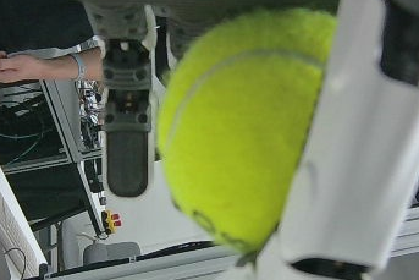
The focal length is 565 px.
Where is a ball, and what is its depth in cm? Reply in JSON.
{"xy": [252, 119], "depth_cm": 12.9}
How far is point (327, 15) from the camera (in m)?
0.12
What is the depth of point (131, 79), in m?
0.20
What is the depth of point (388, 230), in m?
0.11
